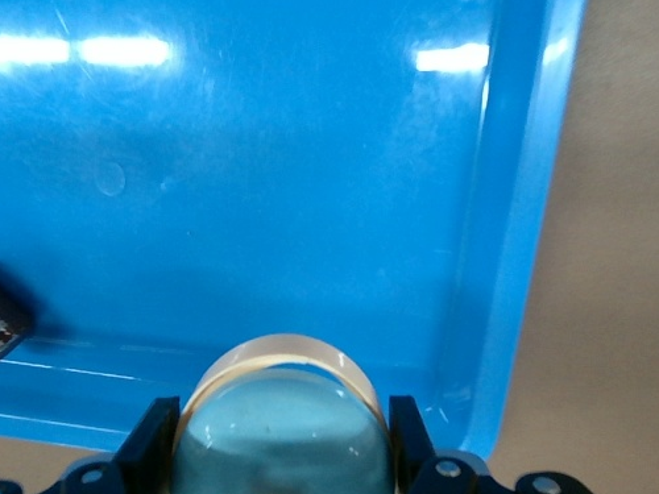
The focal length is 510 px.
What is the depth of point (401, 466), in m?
0.128
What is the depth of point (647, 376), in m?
0.252
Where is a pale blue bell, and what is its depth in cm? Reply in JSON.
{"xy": [285, 428], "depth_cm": 11.8}
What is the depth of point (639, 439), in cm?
26.0
